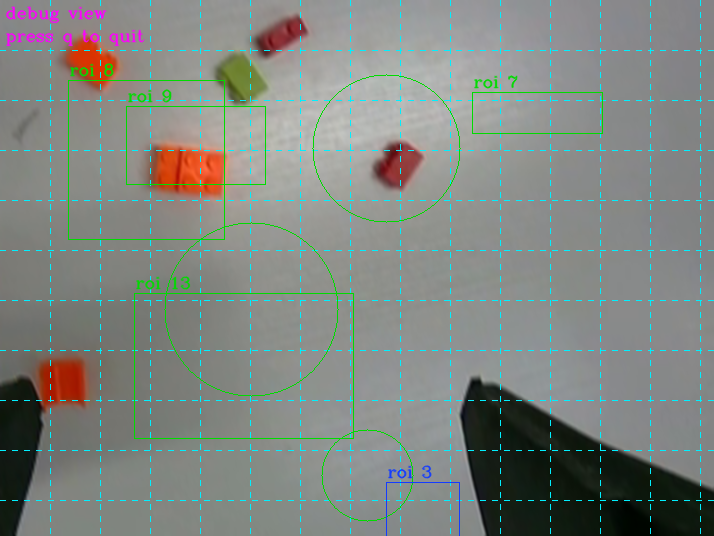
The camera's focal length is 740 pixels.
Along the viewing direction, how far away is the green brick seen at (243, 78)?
About 26.7 cm.
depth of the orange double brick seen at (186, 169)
Somewhere near 26.0 cm.
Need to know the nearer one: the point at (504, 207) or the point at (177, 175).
The point at (177, 175) is nearer.
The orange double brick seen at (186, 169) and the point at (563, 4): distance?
My estimate is 16.6 cm.
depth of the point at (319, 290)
That's 29.5 cm.
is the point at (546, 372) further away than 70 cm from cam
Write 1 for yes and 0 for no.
0
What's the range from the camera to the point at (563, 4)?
Close to 31.1 cm.
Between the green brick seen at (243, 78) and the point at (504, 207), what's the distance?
Straight line: 12.1 cm.
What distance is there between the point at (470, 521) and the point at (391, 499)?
Looks like 4.2 cm.
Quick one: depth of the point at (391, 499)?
The depth is 32.1 cm.
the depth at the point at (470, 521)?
Maybe 33.7 cm.
